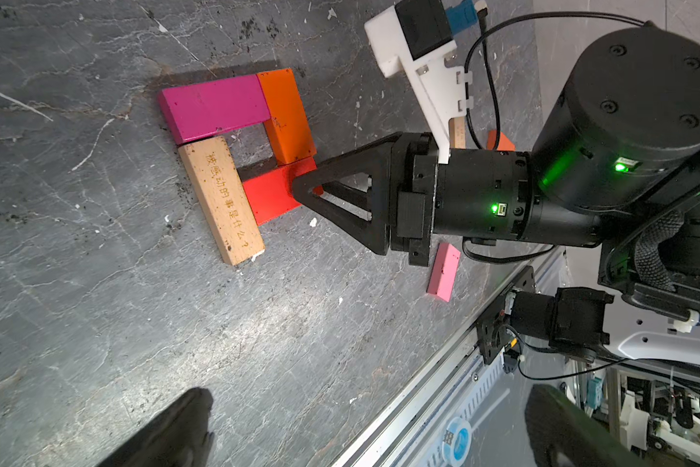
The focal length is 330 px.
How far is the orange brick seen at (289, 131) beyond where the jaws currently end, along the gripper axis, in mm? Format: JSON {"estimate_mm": 178}
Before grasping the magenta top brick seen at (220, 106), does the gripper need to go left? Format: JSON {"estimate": true}
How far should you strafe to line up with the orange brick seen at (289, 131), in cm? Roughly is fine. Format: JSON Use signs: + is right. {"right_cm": -6}
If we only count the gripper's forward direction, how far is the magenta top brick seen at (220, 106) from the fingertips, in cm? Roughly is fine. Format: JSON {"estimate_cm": 15}
